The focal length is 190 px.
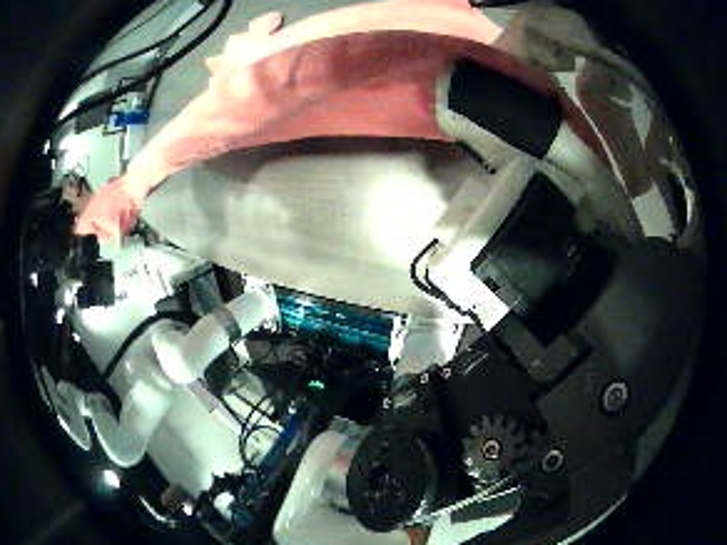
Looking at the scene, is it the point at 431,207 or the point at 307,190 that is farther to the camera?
the point at 307,190

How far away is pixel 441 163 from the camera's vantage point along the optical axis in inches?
7.19

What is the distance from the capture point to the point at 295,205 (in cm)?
26.3

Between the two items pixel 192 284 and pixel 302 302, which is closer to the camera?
pixel 302 302

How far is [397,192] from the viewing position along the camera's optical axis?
0.212 metres

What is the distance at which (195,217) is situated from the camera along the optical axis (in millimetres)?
369

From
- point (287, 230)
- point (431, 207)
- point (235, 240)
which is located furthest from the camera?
point (235, 240)

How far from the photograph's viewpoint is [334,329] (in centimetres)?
45.9

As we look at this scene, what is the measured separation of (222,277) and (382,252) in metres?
2.068

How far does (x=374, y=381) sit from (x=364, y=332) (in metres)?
0.153

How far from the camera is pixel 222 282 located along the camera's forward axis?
1.714m

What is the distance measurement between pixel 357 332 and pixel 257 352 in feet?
7.459

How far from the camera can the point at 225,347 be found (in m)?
0.357

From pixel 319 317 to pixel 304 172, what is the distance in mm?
340

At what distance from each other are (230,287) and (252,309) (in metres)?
1.674

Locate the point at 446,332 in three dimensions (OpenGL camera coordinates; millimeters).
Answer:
(168, -120, -348)

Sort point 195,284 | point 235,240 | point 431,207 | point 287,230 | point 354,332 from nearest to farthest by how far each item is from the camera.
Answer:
point 431,207 → point 287,230 → point 235,240 → point 354,332 → point 195,284

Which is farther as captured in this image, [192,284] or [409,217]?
[192,284]

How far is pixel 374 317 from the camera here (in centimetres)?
40.3

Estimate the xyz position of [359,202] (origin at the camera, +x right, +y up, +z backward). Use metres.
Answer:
(-0.005, 0.090, -0.232)

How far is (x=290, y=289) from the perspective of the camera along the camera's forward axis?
45.5 centimetres

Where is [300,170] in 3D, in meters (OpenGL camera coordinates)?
(-0.091, 0.146, -0.239)

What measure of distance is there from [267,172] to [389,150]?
0.195 metres
